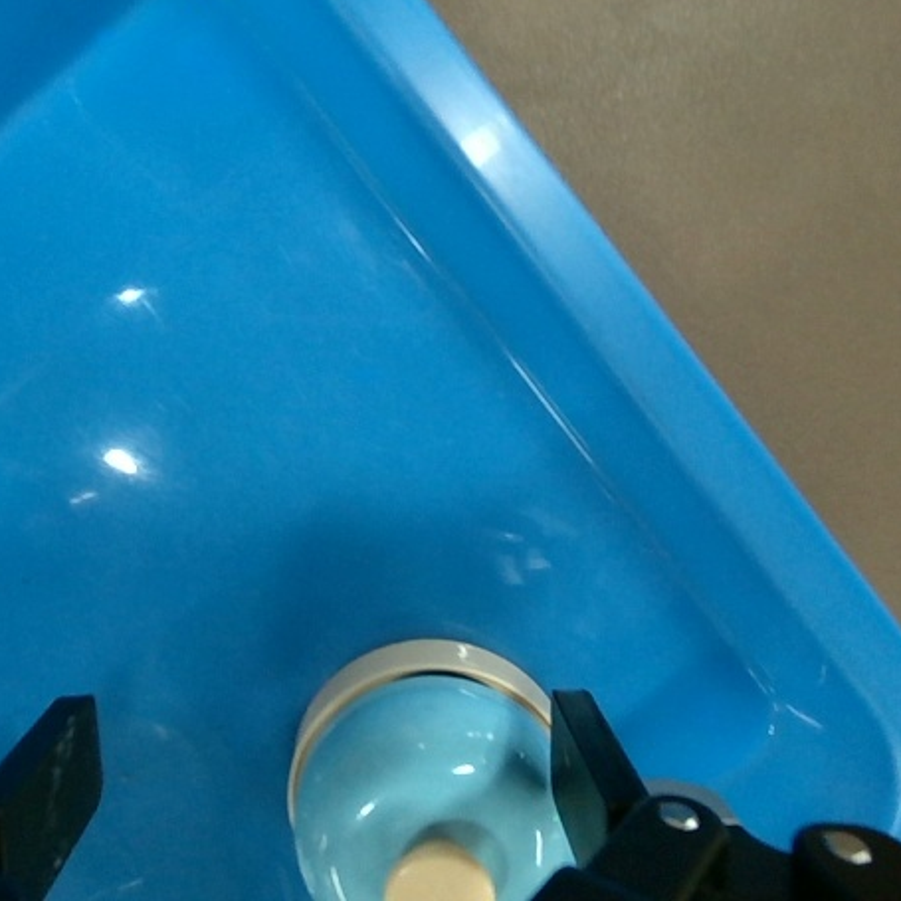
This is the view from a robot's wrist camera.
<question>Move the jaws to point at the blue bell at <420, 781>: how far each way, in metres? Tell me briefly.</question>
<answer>Translate 0.020 m to the right and 0.007 m down.</answer>
